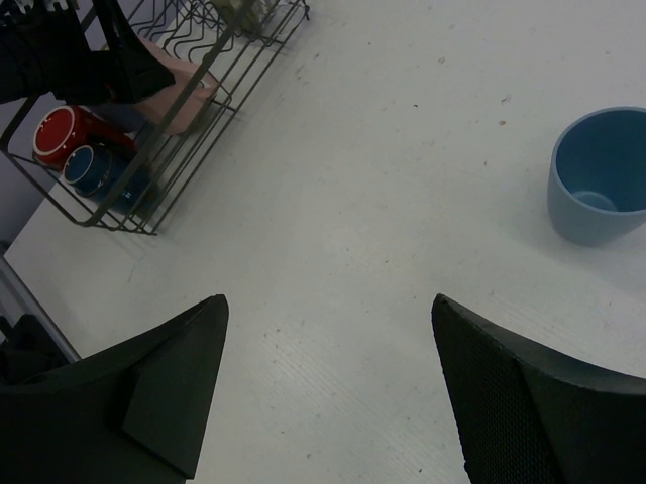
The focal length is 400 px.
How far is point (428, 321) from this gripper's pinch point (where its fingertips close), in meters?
0.237

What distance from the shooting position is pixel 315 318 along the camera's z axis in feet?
1.322

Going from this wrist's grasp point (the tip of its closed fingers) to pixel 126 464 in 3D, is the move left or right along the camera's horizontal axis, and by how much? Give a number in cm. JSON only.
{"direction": "left", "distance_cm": 3.8}

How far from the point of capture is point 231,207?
487mm

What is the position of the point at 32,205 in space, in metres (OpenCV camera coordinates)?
(-0.503, -0.073, 0.662)

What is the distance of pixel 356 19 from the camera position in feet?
1.659

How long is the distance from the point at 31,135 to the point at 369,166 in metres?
0.543

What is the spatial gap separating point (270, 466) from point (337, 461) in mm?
69

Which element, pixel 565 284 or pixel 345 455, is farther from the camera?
pixel 345 455

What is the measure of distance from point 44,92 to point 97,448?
0.404 metres

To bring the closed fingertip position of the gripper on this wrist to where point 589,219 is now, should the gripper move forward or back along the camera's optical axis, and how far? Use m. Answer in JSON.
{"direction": "forward", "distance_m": 0.115}

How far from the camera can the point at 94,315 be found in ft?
1.694

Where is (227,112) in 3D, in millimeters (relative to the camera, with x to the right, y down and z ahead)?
(-141, -185, 538)

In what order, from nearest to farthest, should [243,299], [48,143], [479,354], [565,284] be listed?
1. [479,354]
2. [565,284]
3. [243,299]
4. [48,143]

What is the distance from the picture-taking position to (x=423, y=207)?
0.397m

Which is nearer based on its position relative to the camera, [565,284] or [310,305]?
[565,284]

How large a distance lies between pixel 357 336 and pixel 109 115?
0.440 metres

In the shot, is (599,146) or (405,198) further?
(405,198)

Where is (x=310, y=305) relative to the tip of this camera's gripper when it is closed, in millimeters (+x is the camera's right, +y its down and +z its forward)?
(-20, 41, 260)

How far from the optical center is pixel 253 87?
1.748ft

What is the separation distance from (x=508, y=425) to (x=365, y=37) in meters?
0.506

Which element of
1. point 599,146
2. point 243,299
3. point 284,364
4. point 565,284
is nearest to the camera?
point 599,146

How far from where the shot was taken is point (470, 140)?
40.0 cm

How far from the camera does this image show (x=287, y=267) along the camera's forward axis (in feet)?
1.419

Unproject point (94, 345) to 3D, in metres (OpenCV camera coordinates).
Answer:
(-0.301, 0.124, 0.500)

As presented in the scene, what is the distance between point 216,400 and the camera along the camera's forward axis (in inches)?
16.37

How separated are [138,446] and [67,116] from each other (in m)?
0.528
